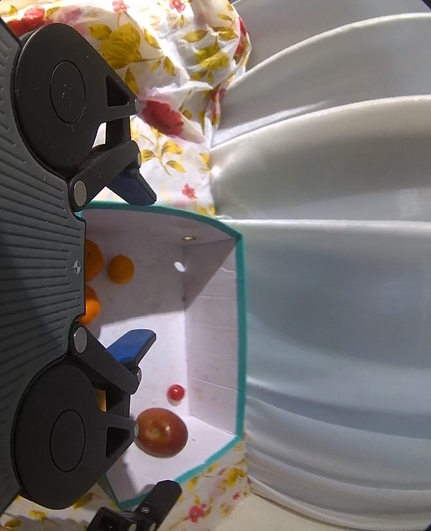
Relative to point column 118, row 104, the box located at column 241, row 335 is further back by 224mm.
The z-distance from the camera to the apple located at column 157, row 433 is 245mm.
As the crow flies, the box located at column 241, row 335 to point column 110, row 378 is 246mm.
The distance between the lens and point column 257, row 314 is 423mm.
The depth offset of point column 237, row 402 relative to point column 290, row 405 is -88mm.
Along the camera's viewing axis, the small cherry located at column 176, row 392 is 322mm out.
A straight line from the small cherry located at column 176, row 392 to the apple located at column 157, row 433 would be 81mm long.
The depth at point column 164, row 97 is 307mm.
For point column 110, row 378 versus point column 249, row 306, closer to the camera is point column 110, row 378.
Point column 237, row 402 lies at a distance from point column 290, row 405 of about 158mm.
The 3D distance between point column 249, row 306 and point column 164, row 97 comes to 372mm.
